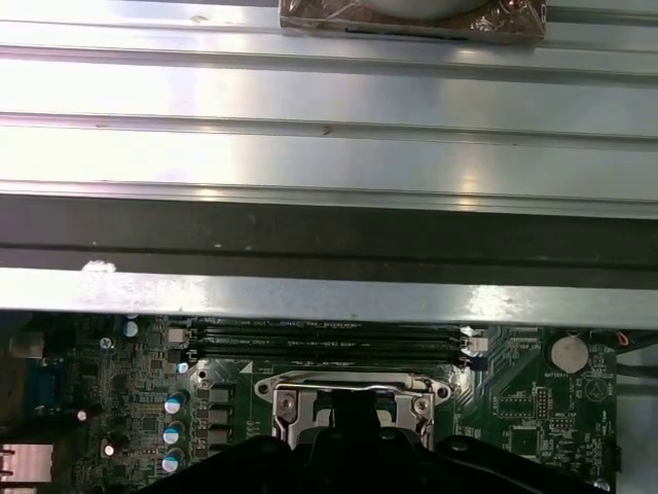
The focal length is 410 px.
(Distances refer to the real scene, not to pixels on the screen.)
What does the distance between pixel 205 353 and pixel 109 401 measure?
2.19 inches

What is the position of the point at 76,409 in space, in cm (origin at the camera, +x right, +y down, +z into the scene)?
(-12.9, 8.1, 20.8)

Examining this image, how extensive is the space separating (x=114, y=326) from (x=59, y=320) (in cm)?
2.6

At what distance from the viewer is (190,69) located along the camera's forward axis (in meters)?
0.24

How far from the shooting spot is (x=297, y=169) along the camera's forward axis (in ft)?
0.81

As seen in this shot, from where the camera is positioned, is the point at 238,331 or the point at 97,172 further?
the point at 97,172

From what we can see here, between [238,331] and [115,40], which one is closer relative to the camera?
[238,331]

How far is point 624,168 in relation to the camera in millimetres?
249

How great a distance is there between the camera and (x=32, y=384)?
7.80 inches

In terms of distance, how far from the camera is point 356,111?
0.25m

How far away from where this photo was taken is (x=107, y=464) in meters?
0.21

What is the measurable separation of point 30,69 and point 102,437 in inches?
8.47

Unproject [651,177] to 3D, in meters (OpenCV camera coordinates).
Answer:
(0.200, -0.046, 0.249)

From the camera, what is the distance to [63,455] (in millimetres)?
189

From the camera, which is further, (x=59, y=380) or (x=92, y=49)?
(x=92, y=49)

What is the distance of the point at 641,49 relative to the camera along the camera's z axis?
0.832 feet

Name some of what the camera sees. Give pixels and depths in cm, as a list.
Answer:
- socket (299,395): 20.7 cm

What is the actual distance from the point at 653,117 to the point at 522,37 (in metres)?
0.10
